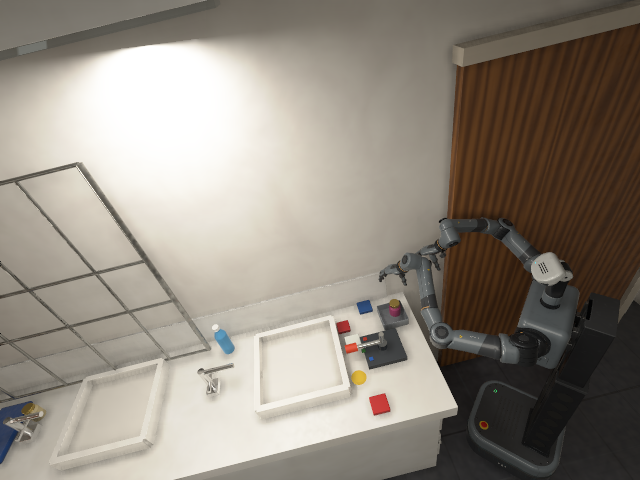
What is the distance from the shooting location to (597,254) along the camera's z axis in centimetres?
202.6

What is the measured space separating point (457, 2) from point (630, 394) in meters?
2.598

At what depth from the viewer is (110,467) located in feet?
5.132

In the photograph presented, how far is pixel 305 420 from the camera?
1.562m

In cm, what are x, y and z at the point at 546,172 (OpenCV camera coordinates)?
(107.0, -31.9, 158.9)

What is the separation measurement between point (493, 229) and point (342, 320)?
3.075 ft

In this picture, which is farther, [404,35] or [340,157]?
[340,157]

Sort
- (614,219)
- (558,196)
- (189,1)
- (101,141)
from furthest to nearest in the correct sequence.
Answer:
(614,219), (558,196), (101,141), (189,1)

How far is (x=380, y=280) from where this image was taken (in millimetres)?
1748

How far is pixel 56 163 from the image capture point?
126.2 cm

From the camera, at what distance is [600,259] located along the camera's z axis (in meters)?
2.061

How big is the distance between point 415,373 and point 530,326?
1.901 feet

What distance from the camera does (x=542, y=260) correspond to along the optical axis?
124.9cm

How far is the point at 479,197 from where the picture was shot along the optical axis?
1617mm

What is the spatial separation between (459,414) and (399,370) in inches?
39.04

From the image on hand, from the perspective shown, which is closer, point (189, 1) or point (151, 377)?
point (189, 1)

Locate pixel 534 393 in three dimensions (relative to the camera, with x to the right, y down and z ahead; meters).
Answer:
(1.463, 1.047, 2.294)

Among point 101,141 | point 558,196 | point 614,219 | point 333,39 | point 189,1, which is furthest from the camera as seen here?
point 614,219

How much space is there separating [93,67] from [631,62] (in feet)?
6.510

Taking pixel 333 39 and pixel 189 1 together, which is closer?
pixel 189 1

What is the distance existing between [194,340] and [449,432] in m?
1.742

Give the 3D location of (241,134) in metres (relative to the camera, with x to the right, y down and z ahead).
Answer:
(-0.305, -0.409, 1.305)

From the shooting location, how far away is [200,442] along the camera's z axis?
1.575m
